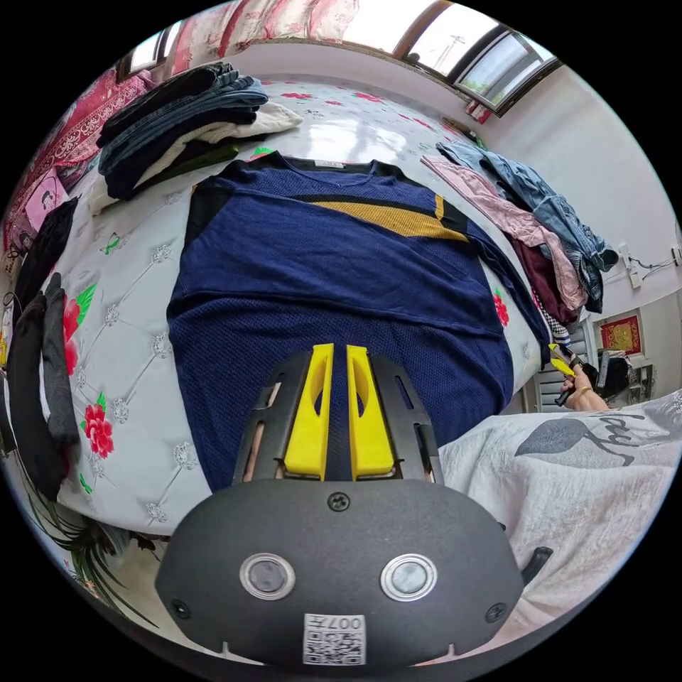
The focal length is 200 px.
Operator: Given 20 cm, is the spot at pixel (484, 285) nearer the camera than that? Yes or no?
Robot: no
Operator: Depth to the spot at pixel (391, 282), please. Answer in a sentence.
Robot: In this image, the depth of the spot at pixel (391, 282) is roughly 31.5 cm.
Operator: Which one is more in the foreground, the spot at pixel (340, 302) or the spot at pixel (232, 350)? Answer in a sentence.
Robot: Checking the spot at pixel (340, 302) against the spot at pixel (232, 350), the one with less depth is the spot at pixel (232, 350).
